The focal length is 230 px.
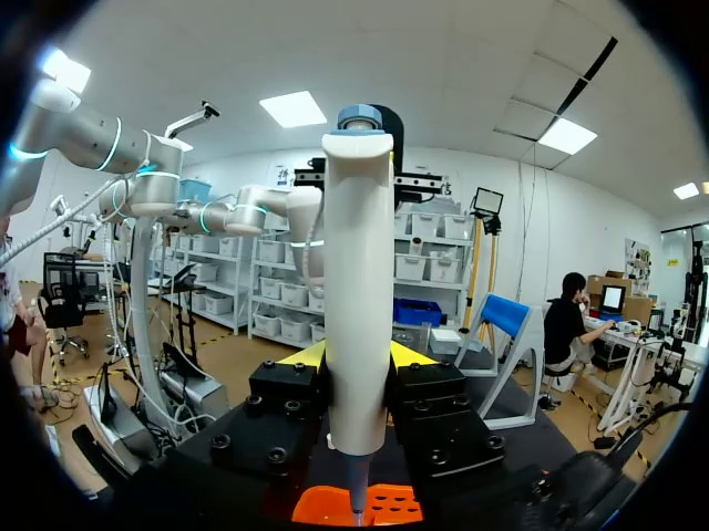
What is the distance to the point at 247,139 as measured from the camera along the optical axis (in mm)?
2796

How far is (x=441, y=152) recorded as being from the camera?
2.661 meters

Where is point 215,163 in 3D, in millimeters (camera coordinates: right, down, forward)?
(-2609, -1732, 3410)

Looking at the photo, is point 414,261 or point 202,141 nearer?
point 414,261

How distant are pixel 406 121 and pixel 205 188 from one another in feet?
10.256

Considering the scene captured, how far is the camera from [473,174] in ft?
8.440

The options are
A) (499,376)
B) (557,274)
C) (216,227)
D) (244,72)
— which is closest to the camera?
(499,376)

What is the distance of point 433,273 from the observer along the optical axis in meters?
2.122

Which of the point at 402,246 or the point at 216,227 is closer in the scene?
the point at 216,227

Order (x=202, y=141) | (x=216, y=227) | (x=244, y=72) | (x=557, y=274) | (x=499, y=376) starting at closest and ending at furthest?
(x=499, y=376), (x=216, y=227), (x=244, y=72), (x=557, y=274), (x=202, y=141)

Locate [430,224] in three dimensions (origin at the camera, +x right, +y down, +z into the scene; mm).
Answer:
(690, -334, 2180)

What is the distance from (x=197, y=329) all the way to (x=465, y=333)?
10.123 feet

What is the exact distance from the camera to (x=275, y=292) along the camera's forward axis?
8.184 feet

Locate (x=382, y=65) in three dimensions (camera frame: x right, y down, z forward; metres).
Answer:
(0.189, -1.543, 1.394)

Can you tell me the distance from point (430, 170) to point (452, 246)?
1.065 m

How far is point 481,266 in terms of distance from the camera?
2489mm

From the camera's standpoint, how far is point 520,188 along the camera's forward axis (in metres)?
2.436

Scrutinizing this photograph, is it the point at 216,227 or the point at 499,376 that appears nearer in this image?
the point at 499,376

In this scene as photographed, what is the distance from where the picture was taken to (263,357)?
2083 mm

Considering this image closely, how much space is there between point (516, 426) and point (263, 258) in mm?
2653

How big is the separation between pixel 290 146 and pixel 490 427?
11.825 feet

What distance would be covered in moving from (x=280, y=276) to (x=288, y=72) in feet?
7.794

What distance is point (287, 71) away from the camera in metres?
1.480
